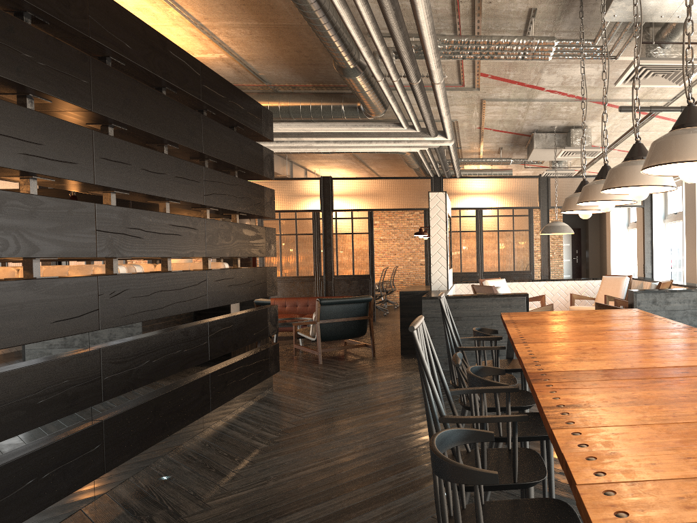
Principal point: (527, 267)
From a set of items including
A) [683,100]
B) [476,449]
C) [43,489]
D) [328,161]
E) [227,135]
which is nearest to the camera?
[476,449]

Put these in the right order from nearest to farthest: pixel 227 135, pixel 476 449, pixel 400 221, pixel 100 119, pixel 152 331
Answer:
1. pixel 476 449
2. pixel 100 119
3. pixel 152 331
4. pixel 227 135
5. pixel 400 221

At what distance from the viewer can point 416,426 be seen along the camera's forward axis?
4220 millimetres

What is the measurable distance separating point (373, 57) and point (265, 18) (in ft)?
3.01

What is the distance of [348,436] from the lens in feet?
13.2

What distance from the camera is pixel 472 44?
4.32 m

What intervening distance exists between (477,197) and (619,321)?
22.7ft

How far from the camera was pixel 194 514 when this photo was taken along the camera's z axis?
283 cm

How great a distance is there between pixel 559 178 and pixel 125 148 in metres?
7.91

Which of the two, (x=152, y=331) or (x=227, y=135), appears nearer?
(x=152, y=331)

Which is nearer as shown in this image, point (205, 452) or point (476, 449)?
point (476, 449)

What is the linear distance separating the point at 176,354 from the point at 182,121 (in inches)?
62.7

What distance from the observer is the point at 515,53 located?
4571 millimetres

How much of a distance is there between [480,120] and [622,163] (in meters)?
5.35

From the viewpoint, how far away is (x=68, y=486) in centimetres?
276

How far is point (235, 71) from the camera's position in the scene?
18.0 feet

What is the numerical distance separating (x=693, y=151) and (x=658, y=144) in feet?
0.46

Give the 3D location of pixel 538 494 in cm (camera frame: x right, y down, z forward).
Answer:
(6, 120, 298)

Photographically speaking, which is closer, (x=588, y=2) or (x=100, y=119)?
(x=100, y=119)

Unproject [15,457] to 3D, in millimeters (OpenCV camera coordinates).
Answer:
(-2226, 829, 2461)

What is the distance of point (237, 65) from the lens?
5.33 meters

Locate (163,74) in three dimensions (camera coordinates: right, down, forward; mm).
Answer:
(-2376, -1251, 3679)

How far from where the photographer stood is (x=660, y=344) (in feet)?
9.51
